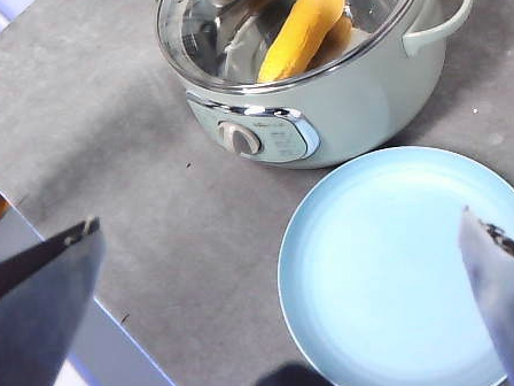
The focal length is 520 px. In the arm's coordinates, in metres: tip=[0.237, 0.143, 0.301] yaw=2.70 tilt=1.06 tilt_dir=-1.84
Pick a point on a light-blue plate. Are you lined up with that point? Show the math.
Light-blue plate: at (381, 311)
Going straight down, the gripper lands: below the picture
Offset right in the picture ≈ -0.005 m
Offset up in the picture ≈ 0.074 m
Picture right, in the arm's axes = (cos(yaw), sin(yaw)) = (cos(2.70), sin(2.70)) = (-0.904, 0.427)
Picture up, in the arm's axes = (-sin(yaw), cos(yaw)) = (-0.427, -0.904)
Move = offset right × picture right + offset up × picture up = -0.005 × (-0.904, 0.427) + 0.074 × (-0.427, -0.904) = (-0.027, -0.069) m
Target = tip + move = (0.237, 0.143) + (-0.027, -0.069) = (0.210, 0.074) m
Length of the move = √((-0.027)² + (-0.069)²) = 0.074 m
Lined up (within 0.02 m)? 0.074 ≥ 0.02, so no
